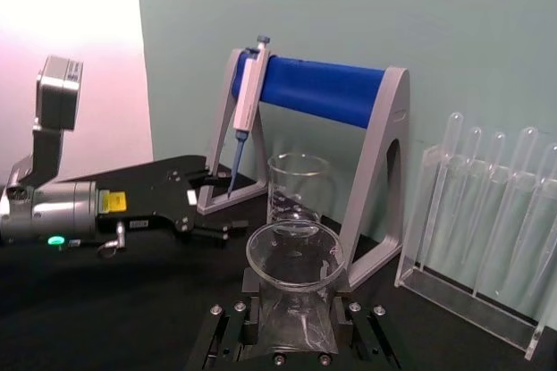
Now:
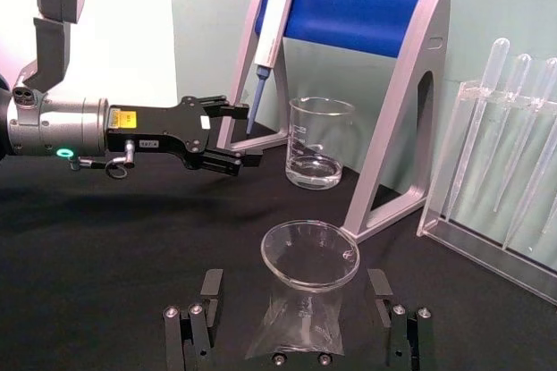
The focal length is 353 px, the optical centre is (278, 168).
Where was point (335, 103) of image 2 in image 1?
[312, 159]
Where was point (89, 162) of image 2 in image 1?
[78, 242]
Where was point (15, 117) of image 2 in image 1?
[8, 212]
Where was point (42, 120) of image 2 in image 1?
[34, 212]
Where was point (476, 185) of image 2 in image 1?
[444, 235]
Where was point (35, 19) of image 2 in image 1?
[34, 130]
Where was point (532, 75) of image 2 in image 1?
[484, 145]
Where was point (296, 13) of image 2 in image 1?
[270, 81]
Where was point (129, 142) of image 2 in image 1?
[119, 225]
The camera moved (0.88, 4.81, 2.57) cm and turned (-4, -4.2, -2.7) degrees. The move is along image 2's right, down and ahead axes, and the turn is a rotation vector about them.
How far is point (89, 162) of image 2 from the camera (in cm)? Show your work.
Same point in image 1: (78, 242)
Lens distortion: small
Without the rotation = (78, 242) rotated by (4, 4.2, 2.7) degrees = (110, 206)
Shift in y = 206 - 162 = 44 px
Pixels from centre = 206 - 168 = 38 px
Depth = (focal length * move down - pixels from centre * move ahead) / shift = (353 * 4.81 - 38 * 2.57) / 44 = (1697.93 - 97.66) / 44 = 1600.27 / 44 = 36.4 cm
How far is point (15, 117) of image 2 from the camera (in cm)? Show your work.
Same point in image 1: (8, 212)
Lens distortion: small
Without the rotation = (8, 212) rotated by (4, 4.2, 2.7) degrees = (47, 174)
Shift in y = 174 - 117 = 57 px
Pixels from centre = 174 - 168 = 6 px
Depth = (focal length * move down - pixels from centre * move ahead) / shift = (353 * 4.81 - 6 * 2.57) / 57 = (1697.93 - 15.42) / 57 = 1682.51 / 57 = 29.5 cm
